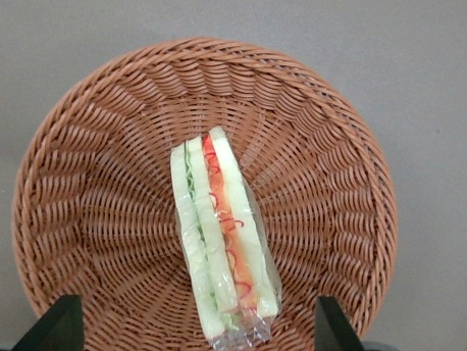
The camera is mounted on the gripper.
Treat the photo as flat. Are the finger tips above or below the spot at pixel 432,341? Above.
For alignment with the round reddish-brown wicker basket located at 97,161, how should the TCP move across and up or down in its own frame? Left 0.100 metres; up 0.035 metres.
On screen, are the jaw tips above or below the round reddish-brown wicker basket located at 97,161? Below.
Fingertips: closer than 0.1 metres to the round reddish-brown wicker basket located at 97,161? No.
